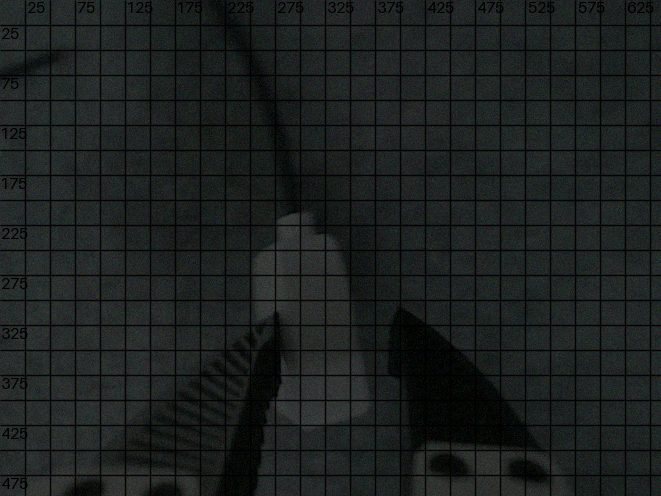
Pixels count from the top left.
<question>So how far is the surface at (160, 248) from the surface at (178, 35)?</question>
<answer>The segment joining the surface at (160, 248) and the surface at (178, 35) has a length of 2.7 inches.</answer>
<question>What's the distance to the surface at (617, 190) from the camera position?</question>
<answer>The range from the camera to the surface at (617, 190) is 5.1 inches.</answer>
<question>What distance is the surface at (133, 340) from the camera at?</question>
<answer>The camera is separated from the surface at (133, 340) by 6.7 inches.</answer>
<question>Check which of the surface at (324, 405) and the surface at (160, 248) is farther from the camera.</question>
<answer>Of the surface at (324, 405) and the surface at (160, 248), the one farther from the camera is the surface at (160, 248).</answer>
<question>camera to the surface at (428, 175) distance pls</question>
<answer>The surface at (428, 175) has a depth from the camera of 5.4 inches.</answer>
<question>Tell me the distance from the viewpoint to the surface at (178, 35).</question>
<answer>The depth of the surface at (178, 35) is 5.6 inches.</answer>
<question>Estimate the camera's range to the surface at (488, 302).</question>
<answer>The surface at (488, 302) has a depth from the camera of 5.6 inches.</answer>
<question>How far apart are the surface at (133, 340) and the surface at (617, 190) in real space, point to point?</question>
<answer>A straight line from the surface at (133, 340) to the surface at (617, 190) would be 6.4 inches long.</answer>
